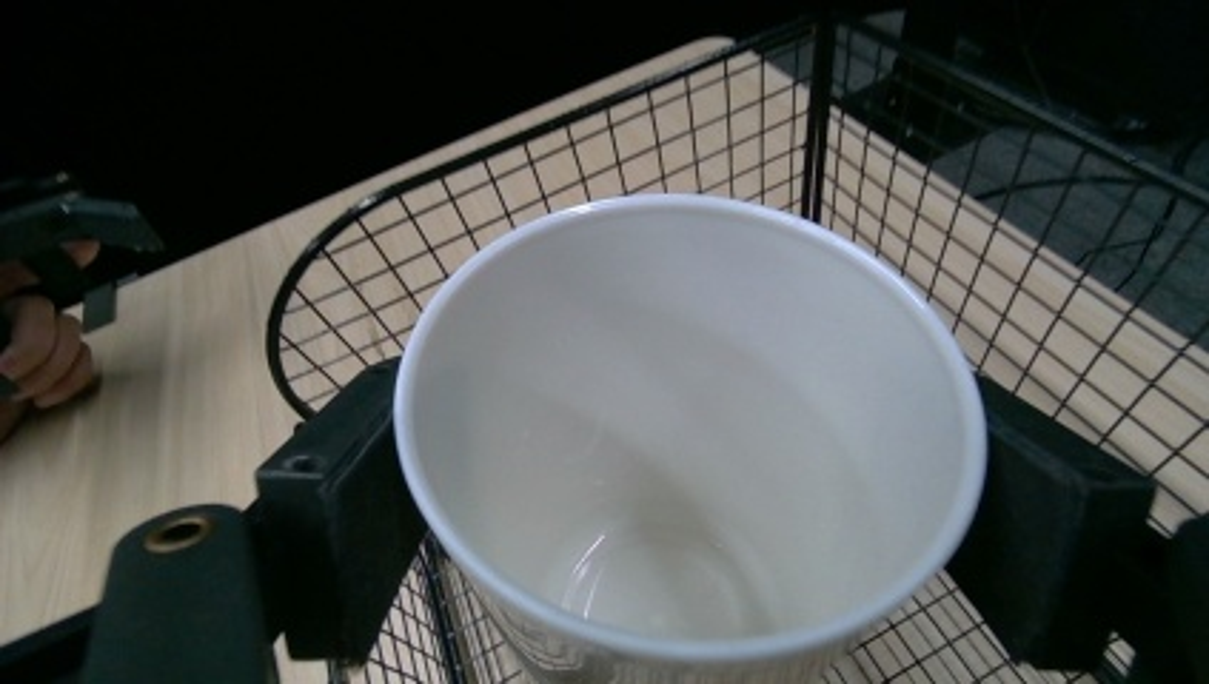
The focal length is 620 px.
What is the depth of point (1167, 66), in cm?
115.8
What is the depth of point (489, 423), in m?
0.09
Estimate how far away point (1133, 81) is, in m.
1.21
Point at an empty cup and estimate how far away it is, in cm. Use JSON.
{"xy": [685, 428], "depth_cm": 11.9}
